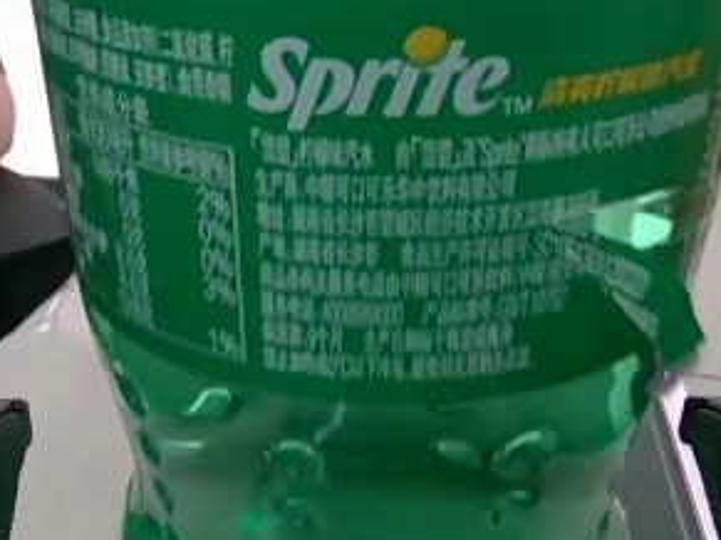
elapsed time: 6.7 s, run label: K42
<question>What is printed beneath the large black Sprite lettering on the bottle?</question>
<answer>The Sprite lettering is actually white or silvery, and beneath it are lines of small Chinese text.</answer>
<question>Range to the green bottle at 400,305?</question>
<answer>7.5 centimeters.</answer>
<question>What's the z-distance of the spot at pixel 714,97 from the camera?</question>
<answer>8.0 centimeters.</answer>
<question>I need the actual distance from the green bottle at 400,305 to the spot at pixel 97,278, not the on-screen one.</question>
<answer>2.8 centimeters.</answer>
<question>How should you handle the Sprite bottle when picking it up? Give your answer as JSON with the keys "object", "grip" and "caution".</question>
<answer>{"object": "Sprite bottle", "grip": "close evenly on both sides with moderate force", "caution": "avoid squeezing hard enough to dent the plastic or snagging the loose label edge"}</answer>
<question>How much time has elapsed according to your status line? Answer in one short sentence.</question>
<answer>The elapsed time is 6.7 s.</answer>
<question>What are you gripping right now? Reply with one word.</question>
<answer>Nothing</answer>
